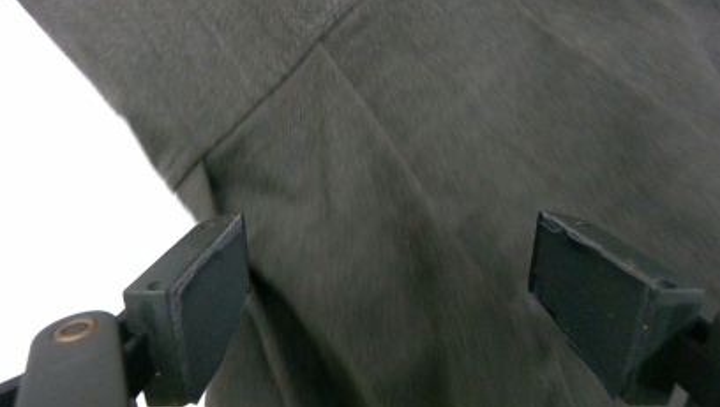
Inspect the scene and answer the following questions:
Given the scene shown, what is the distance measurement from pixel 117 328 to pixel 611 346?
91mm

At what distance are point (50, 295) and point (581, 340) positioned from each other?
7.41 inches

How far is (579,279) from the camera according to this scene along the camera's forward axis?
0.280ft

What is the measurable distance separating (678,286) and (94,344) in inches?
3.79

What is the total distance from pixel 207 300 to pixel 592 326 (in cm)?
8.1

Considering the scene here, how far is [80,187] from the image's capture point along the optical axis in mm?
166

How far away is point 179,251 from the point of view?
7.9 centimetres

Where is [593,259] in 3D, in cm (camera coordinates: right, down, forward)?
(5.0, 1.2, 8.1)

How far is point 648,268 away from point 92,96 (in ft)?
0.712

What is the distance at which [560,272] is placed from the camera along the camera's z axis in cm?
9.3

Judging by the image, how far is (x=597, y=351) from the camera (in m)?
0.079

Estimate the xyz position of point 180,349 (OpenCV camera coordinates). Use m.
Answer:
(-0.032, 0.026, 0.067)

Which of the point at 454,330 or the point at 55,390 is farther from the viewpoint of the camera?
the point at 454,330

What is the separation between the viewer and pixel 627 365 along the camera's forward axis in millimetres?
71

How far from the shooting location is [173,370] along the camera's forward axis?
6.8 cm

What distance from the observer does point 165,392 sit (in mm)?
69

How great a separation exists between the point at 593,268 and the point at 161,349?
8.6 centimetres

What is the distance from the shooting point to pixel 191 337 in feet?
0.232

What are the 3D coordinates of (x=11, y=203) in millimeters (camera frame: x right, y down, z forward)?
(-145, 0, 158)
